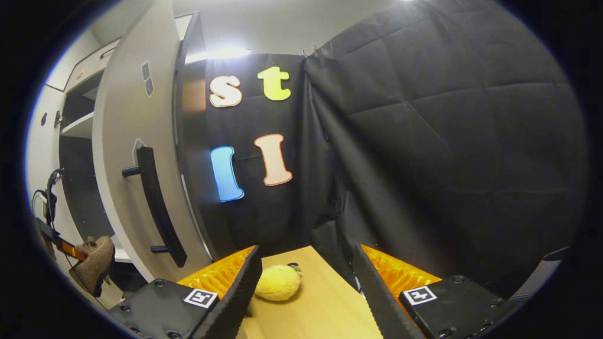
[INFO] lens-to-point at (195,163) distance: 39 centimetres
[INFO] the black cloth wall at (447,142) camera depth: 46 centimetres
[INFO] farther item, the point at (385,188) vs the point at (452,160): the point at (385,188)
[INFO] the point at (287,257) camera depth: 85 centimetres
[INFO] the point at (423,78) range from camera: 47 centimetres
[INFO] depth excess of the point at (388,247) over the point at (186,80): 40 centimetres
